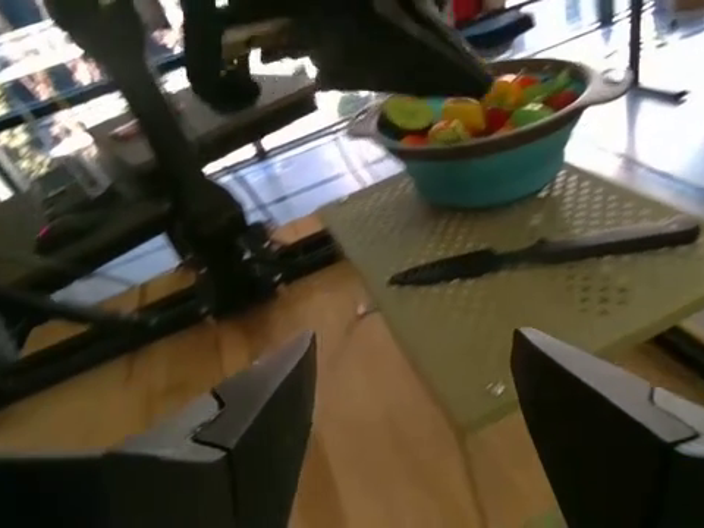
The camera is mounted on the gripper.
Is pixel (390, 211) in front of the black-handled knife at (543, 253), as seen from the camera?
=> no
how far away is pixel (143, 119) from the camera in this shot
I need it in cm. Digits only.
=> 54.1
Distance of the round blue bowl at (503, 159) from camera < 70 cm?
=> yes
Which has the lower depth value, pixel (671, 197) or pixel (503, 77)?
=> pixel (503, 77)
